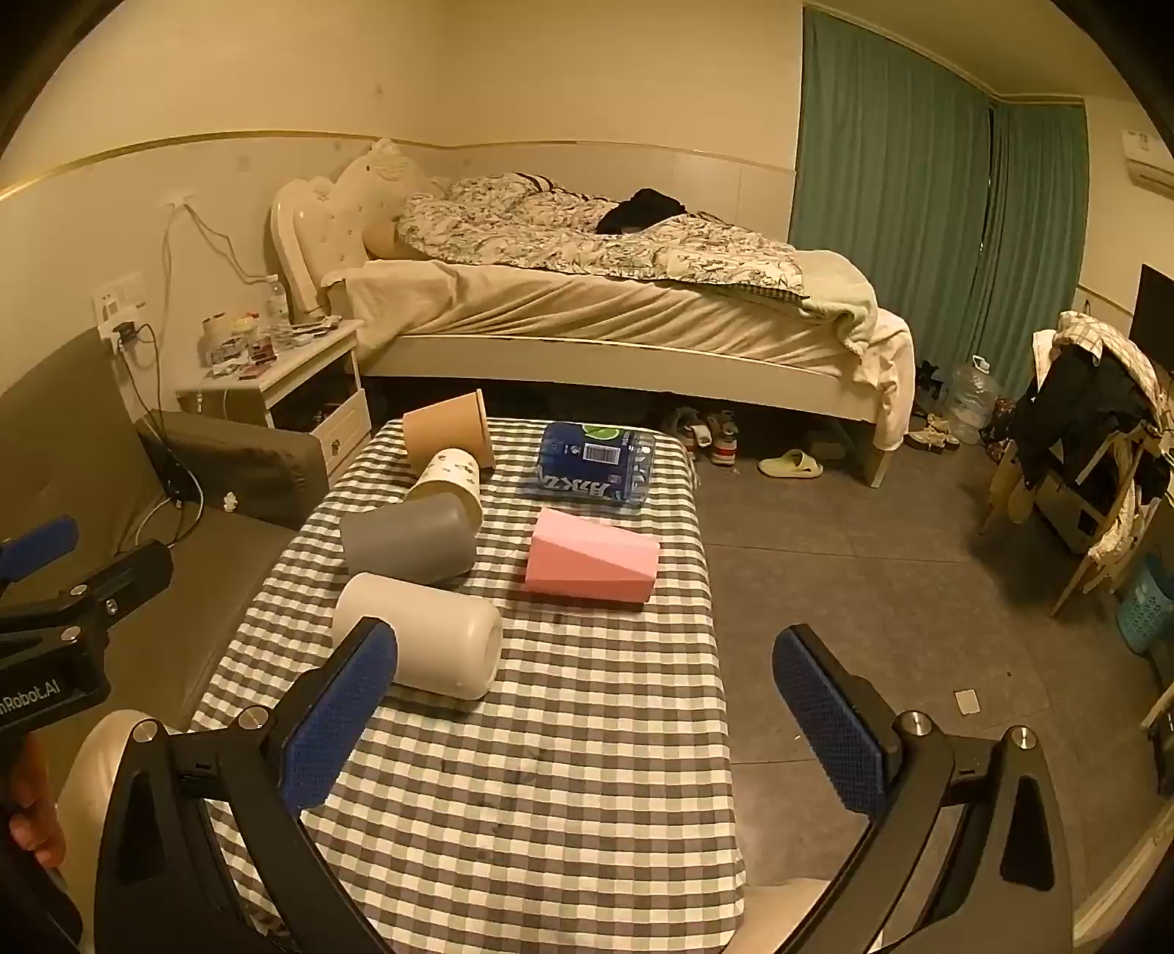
Based on the photo, is the pink faceted cup seen at (591, 558) too wide to grip with fingers that open to 3 centimeters?
Options: Yes | No
Yes
To reach the white cup seen at (426, 639) in this image, which way should the printed paper cup seen at (448, 478) go vertically?
Options: down | up
down
Is the pink faceted cup seen at (591, 558) on the right-hand or left-hand side of the grey cup seen at (412, 540) in this picture?
Options: right | left
right
On screen, relative to the white cup seen at (426, 639), is the tan cup seen at (448, 434) up or down?
Options: down | up
up
Destination is the white cup seen at (426, 639). Moving the tan cup seen at (448, 434) there: closer to the camera or farther from the camera?
Options: closer | farther
closer
